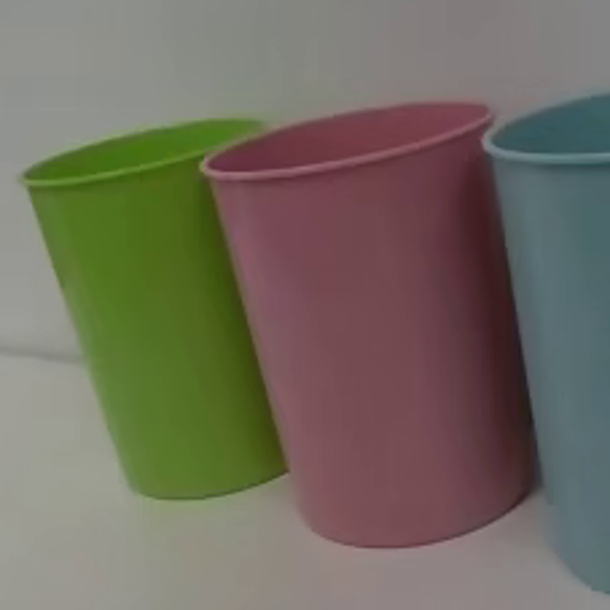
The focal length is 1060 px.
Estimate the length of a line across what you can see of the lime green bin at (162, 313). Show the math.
Physical size ≈ 26.9 cm
Edge pixels: (138, 132), (208, 499)
Size in the image = √((208 − 138)² + (499 − 132)²) = 374 px
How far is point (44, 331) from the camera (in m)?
1.036
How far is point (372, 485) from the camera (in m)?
0.591
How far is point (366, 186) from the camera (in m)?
0.513
